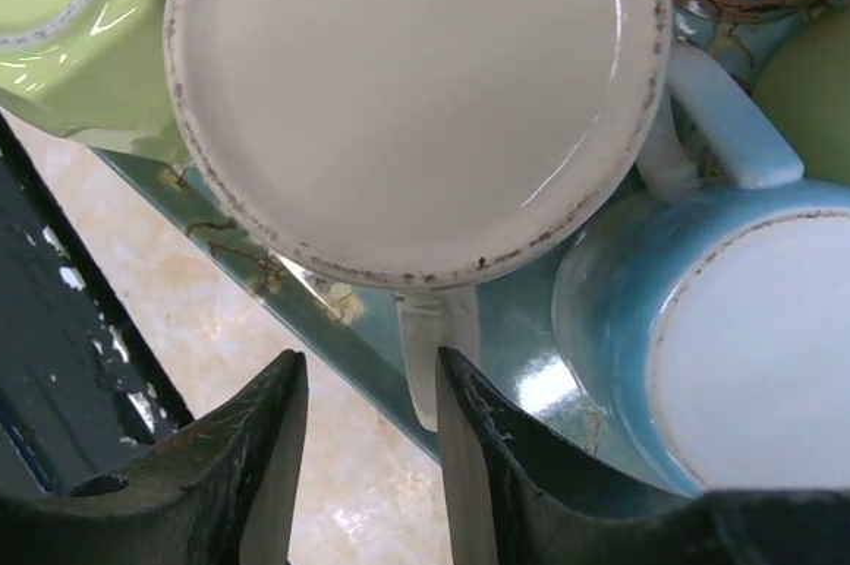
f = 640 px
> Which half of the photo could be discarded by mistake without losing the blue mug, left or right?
left
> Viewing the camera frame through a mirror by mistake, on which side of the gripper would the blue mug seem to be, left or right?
left
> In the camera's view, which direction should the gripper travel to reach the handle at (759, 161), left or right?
right
